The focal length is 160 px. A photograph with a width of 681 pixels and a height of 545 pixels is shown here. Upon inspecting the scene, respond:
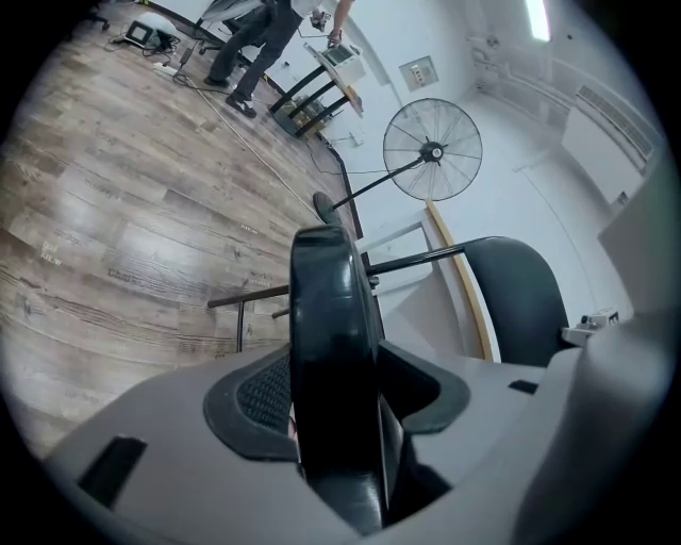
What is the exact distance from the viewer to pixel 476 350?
0.368m

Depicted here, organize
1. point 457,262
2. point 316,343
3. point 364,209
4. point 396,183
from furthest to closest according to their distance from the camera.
point 364,209
point 396,183
point 457,262
point 316,343

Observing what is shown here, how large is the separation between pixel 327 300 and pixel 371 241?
2.205 feet

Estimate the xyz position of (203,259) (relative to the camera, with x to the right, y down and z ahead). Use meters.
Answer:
(-0.492, -0.036, 0.486)

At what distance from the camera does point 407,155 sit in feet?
3.318

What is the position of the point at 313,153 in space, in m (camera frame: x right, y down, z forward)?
(-0.316, -1.456, 1.757)

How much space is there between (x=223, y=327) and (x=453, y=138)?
5.696ft

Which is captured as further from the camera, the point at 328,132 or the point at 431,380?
the point at 328,132

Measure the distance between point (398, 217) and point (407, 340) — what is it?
1330 mm

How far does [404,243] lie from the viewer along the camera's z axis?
1630 millimetres

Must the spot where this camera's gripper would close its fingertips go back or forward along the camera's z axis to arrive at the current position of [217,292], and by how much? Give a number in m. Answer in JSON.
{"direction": "forward", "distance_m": 0.388}

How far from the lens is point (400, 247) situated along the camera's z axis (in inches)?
64.84

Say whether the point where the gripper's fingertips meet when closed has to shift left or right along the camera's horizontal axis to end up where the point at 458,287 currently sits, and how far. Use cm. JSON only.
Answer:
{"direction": "right", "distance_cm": 38.7}

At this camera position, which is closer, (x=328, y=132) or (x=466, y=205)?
(x=466, y=205)

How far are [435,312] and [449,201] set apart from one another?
1184 millimetres

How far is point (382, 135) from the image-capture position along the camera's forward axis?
2248 millimetres

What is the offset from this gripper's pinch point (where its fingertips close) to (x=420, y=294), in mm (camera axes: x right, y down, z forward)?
(756, 181, 1274)

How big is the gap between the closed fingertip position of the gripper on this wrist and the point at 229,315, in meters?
0.581

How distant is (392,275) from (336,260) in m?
1.605

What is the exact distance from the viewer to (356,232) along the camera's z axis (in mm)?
2037

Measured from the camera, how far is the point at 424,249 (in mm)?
1492

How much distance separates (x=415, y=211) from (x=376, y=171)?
995mm

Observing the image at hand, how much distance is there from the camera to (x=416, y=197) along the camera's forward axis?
118.5 cm

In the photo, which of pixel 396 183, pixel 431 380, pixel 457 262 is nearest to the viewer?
pixel 431 380

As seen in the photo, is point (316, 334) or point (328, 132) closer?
point (316, 334)

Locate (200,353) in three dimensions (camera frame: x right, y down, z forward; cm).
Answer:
(-43.3, 26.7, 37.7)

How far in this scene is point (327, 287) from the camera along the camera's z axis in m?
0.090
